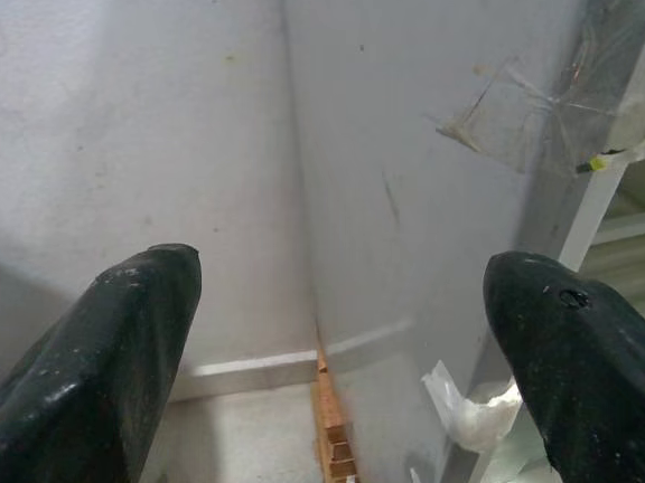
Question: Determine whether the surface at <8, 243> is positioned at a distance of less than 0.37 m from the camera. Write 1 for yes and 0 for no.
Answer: 0

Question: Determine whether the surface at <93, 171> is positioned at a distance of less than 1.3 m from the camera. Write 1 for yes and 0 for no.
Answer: 1

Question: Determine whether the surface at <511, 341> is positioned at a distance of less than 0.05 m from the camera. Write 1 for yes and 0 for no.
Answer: 0

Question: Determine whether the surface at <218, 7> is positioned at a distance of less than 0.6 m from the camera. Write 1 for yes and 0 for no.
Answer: 1

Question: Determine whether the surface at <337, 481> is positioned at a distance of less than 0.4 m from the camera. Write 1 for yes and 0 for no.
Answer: 0

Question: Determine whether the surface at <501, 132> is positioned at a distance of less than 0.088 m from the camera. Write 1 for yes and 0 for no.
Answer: 0

